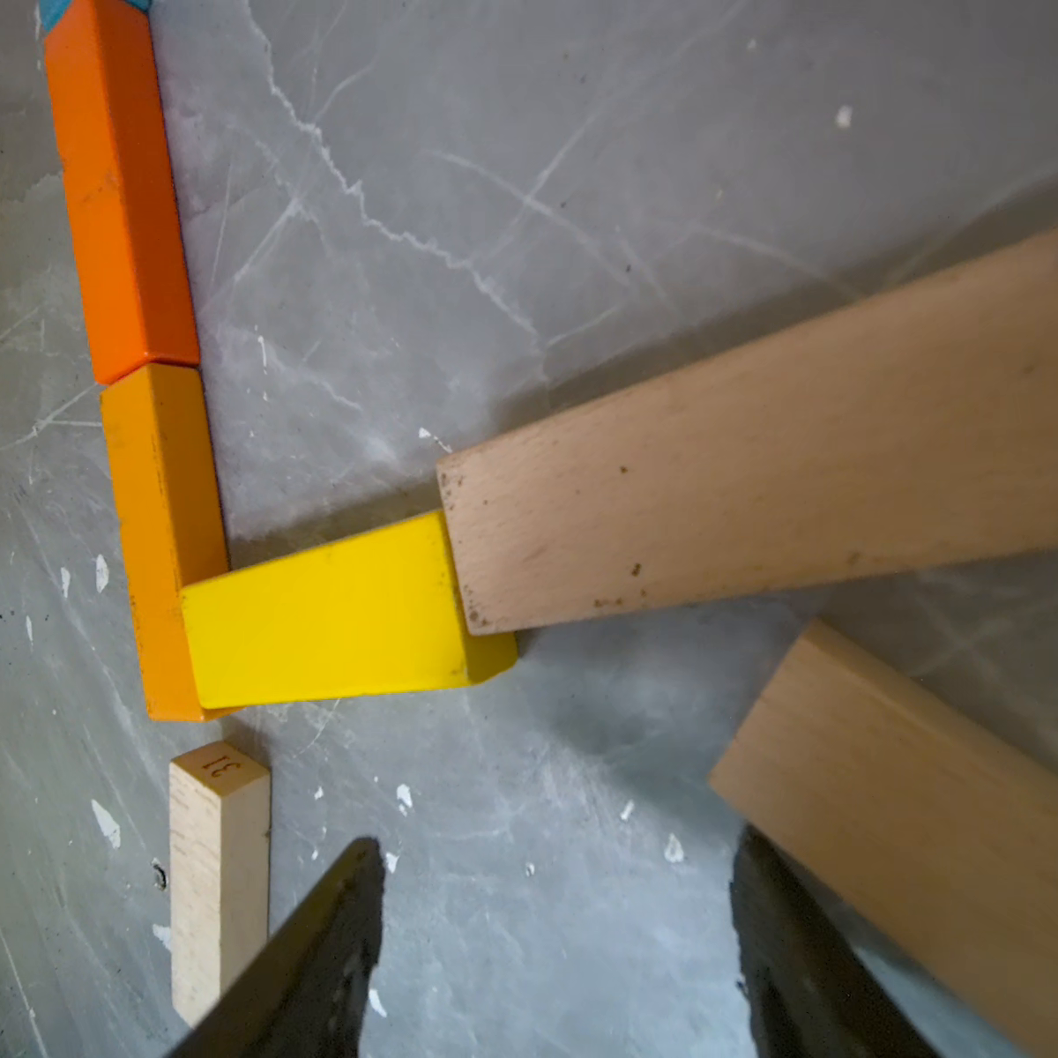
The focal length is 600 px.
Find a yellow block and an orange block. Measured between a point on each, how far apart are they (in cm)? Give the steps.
Yellow block: pixel (342, 619), depth ≈ 12.1 cm
Orange block: pixel (100, 68), depth ≈ 15.2 cm
Offset across the image ≈ 14.6 cm
Depth offset = 15.2 − 12.1 = 3.1 cm
Distance = √(offset across the image² + depth offset²) = √(14.6² + 3.1²) = 14.9 cm
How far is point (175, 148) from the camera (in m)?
0.16
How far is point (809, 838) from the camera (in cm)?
8.4
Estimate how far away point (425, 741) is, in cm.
13.4
